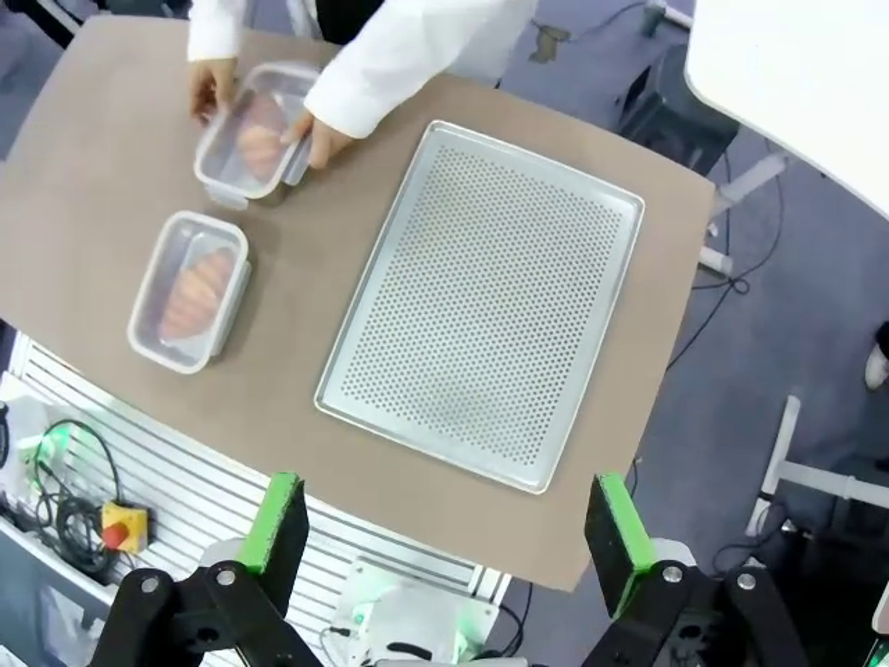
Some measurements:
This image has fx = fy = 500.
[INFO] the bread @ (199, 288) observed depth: 59.8 centimetres.
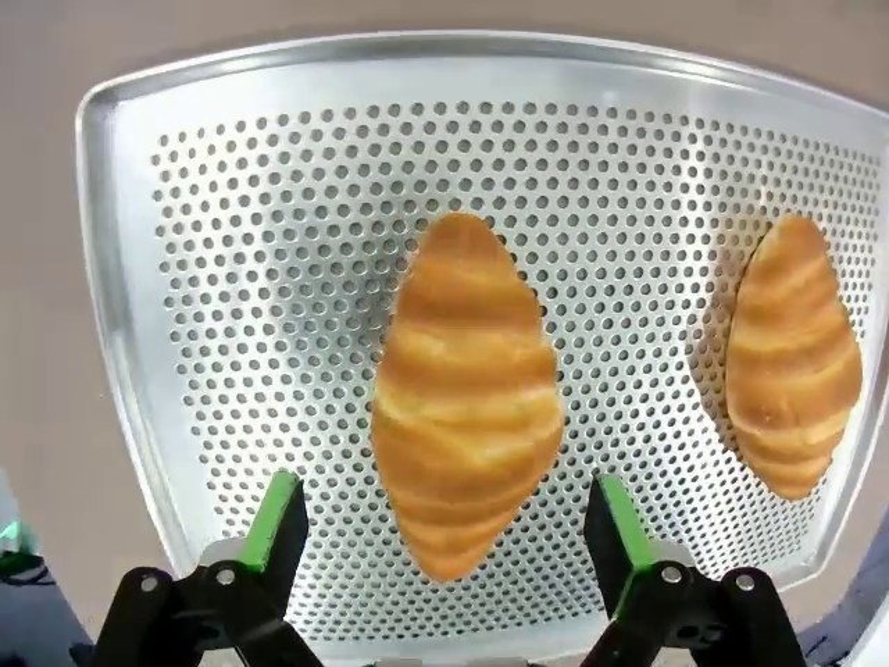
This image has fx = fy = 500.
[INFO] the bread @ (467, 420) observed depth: 15.5 centimetres.
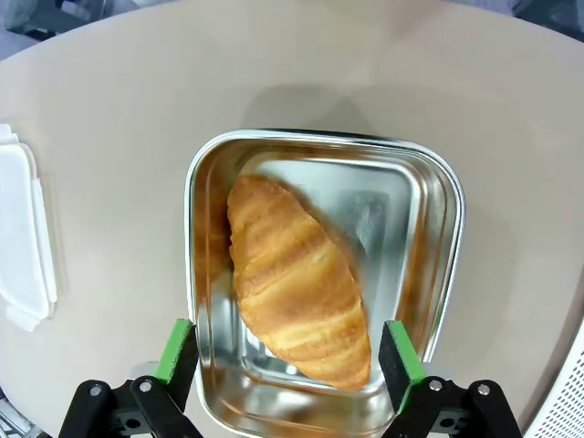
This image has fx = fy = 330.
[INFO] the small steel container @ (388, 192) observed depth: 17.9 centimetres.
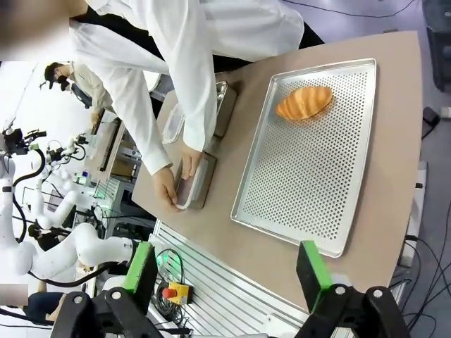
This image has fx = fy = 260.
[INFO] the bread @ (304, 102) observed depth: 51.5 centimetres.
